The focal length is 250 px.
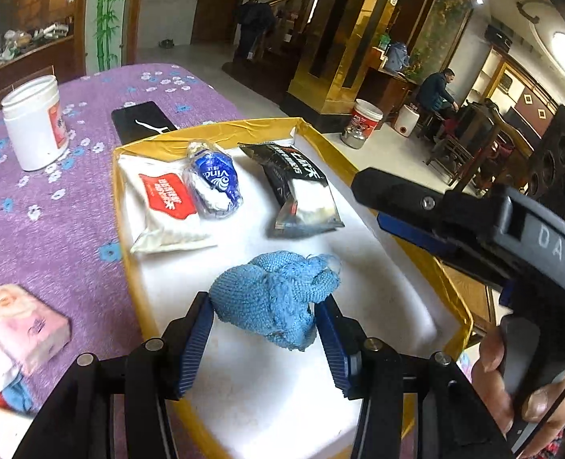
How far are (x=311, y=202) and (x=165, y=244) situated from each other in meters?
0.12

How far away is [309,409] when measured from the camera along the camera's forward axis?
0.14 meters

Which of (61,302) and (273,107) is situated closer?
(61,302)

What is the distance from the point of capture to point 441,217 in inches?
3.33

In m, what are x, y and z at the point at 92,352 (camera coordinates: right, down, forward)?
(-0.134, 0.088, 0.121)

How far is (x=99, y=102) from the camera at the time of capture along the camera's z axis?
314mm

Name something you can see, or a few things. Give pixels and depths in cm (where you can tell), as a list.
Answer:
- blue knitted cloth (276, 295): 10.0 cm
- pink tissue pack (22, 327)
- white jar (34, 123)
- blue Vinda tissue pack (214, 185): 20.8 cm
- black packet (300, 195): 20.8 cm
- yellow-rimmed tray (452, 303): 18.9 cm

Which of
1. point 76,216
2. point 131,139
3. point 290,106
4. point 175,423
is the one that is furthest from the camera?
point 290,106

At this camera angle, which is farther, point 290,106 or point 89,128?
point 290,106

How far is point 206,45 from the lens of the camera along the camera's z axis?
3533 millimetres

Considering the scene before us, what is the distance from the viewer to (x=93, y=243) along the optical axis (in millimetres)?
171

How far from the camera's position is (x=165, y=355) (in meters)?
0.07

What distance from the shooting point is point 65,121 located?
26.0 cm

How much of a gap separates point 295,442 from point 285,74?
2848 millimetres

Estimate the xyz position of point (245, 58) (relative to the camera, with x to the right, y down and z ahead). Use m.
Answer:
(-0.438, -2.233, 2.622)

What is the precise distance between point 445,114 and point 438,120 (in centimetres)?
37.5

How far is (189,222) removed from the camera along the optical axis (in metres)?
0.17

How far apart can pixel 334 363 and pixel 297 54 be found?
3229 millimetres
